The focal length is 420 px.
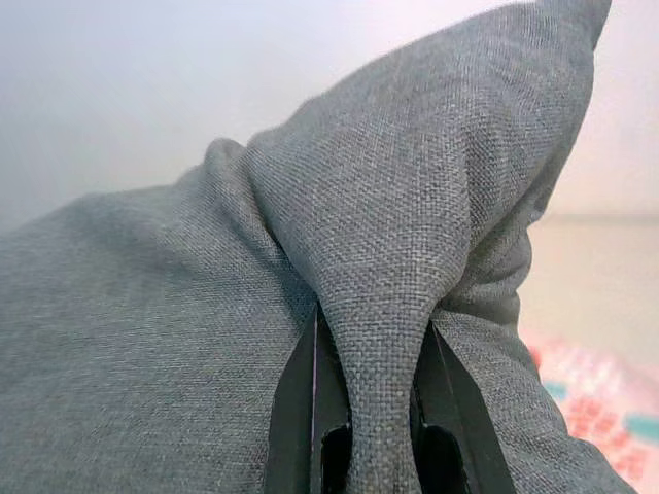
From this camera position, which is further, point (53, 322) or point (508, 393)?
point (53, 322)

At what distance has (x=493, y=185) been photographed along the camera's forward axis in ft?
0.296

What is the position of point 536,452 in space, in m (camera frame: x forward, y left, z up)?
(0.088, -0.044, -0.045)

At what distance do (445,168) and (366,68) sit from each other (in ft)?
0.194

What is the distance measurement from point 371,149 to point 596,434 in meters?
0.386

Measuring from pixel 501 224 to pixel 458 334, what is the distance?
1.24 inches

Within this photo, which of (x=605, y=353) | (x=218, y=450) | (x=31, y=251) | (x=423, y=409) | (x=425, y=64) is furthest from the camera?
(x=605, y=353)

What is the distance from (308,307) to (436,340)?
3.8 cm

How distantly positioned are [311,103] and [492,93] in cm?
5.3

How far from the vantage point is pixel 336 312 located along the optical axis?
0.250ft

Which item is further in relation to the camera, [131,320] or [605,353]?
[605,353]

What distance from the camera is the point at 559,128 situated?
10.9 cm

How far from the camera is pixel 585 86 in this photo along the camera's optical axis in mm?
125

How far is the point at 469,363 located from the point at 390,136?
59mm

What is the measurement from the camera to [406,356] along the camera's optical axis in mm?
70

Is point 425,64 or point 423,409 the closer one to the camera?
point 423,409

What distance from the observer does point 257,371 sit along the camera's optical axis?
101 millimetres

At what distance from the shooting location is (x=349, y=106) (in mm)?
112

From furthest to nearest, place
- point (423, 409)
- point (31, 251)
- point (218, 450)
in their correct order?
point (31, 251) > point (218, 450) > point (423, 409)

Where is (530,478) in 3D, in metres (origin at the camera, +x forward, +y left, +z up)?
(0.082, -0.040, -0.047)

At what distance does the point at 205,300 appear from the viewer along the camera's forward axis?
0.121m

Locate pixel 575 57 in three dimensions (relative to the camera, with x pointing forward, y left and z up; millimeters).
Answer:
(123, -74, 55)

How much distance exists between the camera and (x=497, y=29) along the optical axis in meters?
0.122
